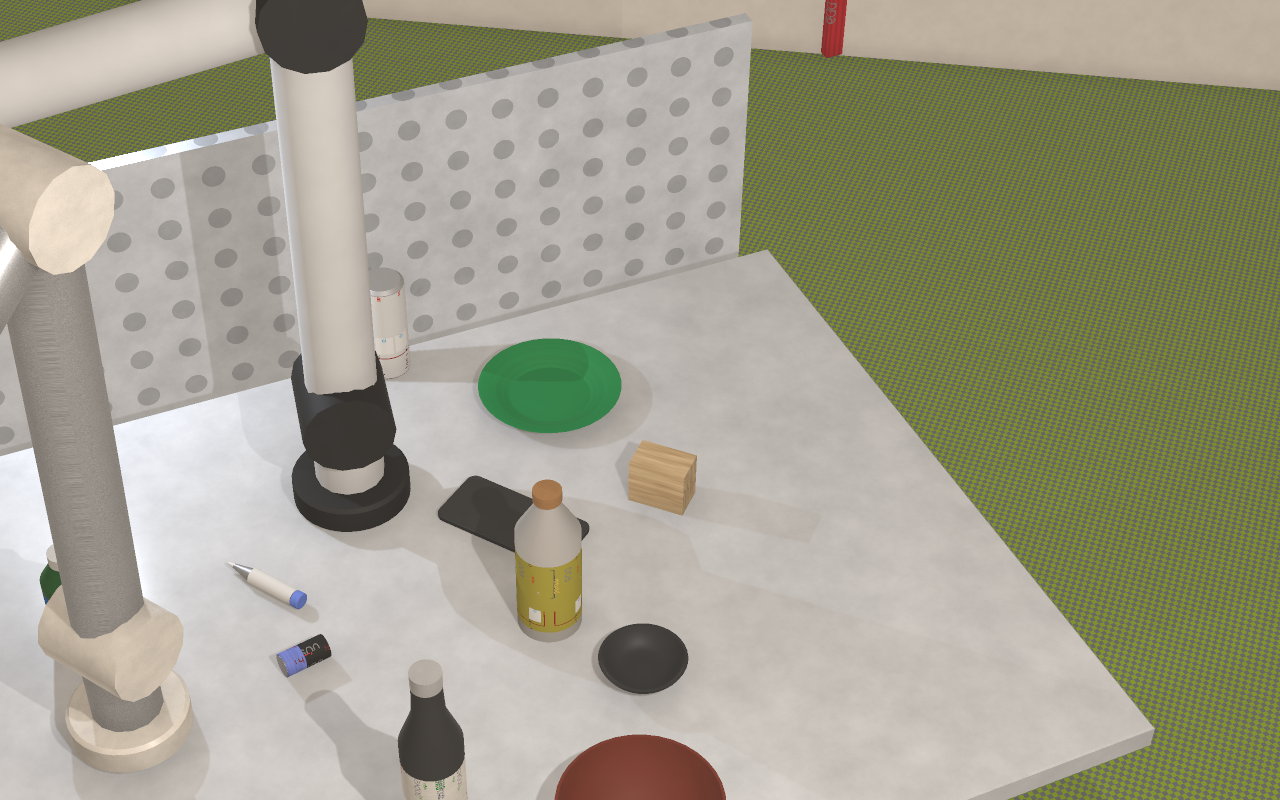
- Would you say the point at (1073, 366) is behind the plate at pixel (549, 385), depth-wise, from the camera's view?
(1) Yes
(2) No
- (1)
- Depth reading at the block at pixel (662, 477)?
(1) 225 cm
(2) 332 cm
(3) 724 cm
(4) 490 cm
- (1)
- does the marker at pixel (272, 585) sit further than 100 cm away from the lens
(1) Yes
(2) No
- (1)
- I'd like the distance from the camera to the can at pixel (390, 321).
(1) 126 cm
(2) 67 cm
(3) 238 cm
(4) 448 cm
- (3)
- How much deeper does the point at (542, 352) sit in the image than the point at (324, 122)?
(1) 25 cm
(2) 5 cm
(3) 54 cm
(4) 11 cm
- (3)
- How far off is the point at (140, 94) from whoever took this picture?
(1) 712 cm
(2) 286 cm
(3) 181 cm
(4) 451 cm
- (4)
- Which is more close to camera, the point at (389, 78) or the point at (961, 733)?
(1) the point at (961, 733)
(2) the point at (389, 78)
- (1)
